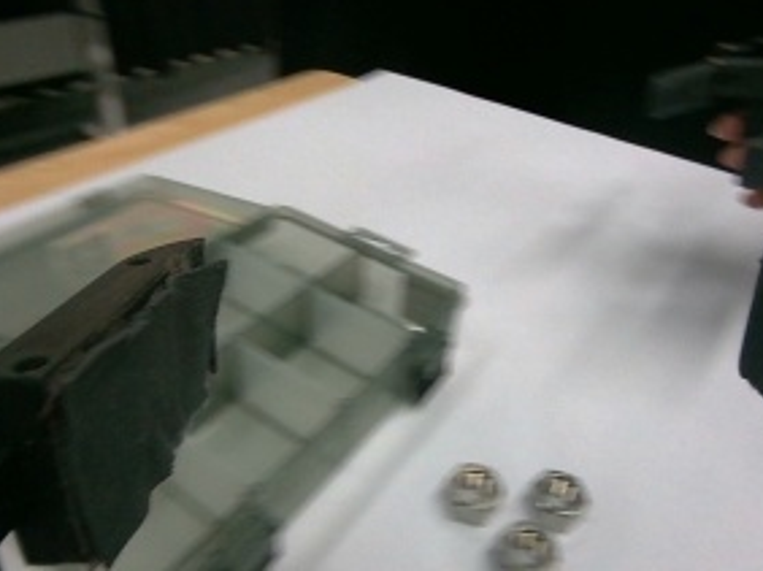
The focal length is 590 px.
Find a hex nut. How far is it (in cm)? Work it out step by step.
Position in the image: (474, 488)
Endpoints: (451, 516), (493, 474)
Size in the image = sqrt((493 - 451)**2 + (516 - 474)**2) = 59 px
Real size ~ 2.4 cm
Depth = focal length * real size / size in the image = 590 * 2.4 / 59 = 24.0 cm
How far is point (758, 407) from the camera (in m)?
0.31
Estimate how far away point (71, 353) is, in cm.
6.2
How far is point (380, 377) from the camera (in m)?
0.25
